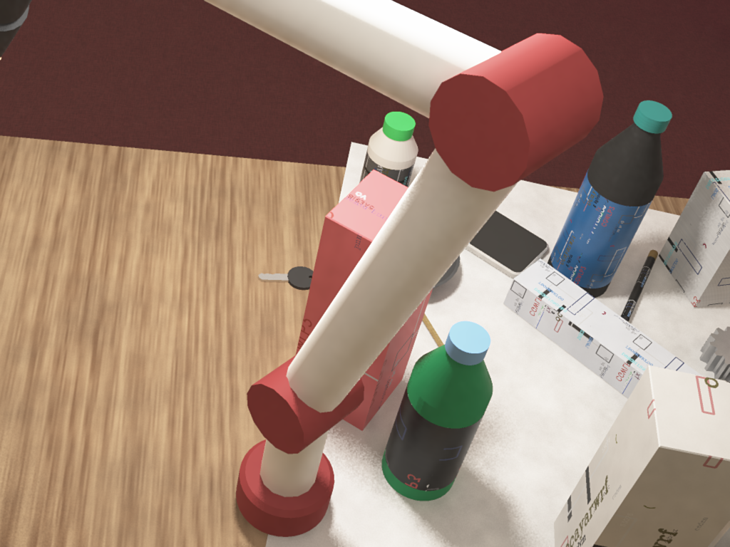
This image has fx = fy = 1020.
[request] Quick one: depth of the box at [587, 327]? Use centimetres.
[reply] 92.9 centimeters
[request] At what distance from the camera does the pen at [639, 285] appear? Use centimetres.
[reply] 102.5 centimeters
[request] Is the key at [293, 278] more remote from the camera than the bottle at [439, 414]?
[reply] Yes
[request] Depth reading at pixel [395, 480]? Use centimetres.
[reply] 80.5 centimeters
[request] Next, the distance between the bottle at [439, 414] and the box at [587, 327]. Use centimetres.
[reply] 25.2 centimeters
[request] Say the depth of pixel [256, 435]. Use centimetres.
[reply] 82.4 centimeters
